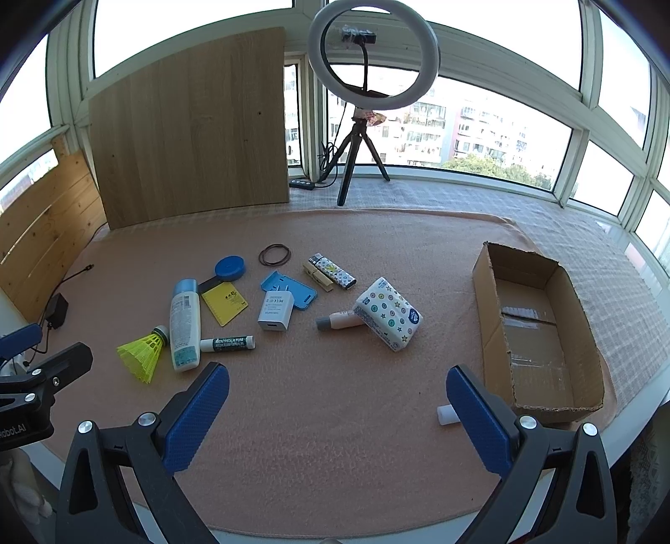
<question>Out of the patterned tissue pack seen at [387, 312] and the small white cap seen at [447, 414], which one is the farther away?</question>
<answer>patterned tissue pack</answer>
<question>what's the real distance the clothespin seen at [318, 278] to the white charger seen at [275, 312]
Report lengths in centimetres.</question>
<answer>8.6</answer>
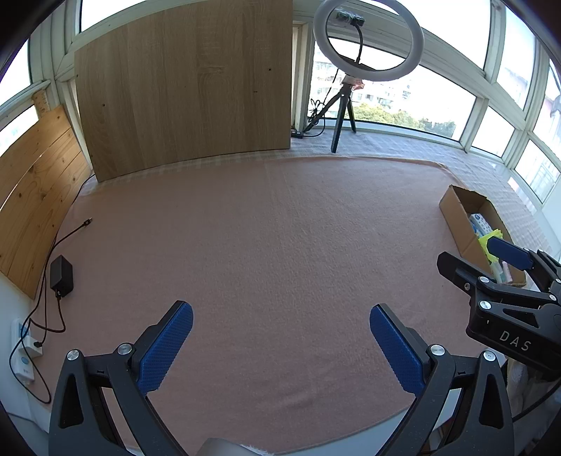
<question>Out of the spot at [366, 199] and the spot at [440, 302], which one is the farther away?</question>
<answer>spot at [366, 199]</answer>
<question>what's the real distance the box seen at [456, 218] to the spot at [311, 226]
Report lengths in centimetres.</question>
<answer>32.5</answer>
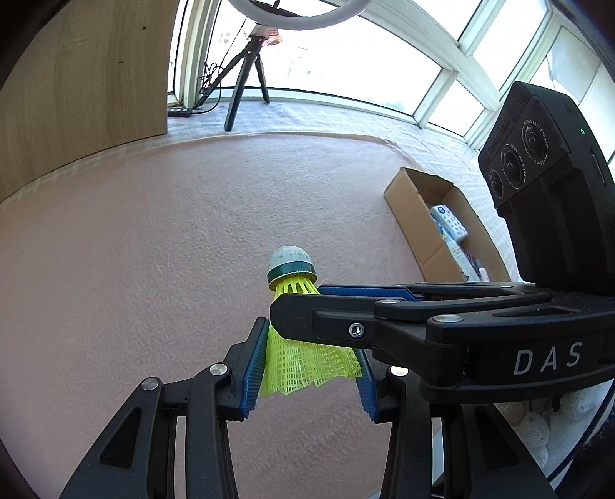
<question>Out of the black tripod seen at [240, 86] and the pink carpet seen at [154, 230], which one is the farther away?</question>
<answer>black tripod</answer>
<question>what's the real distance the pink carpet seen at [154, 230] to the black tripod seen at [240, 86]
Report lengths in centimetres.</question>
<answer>30.3</answer>
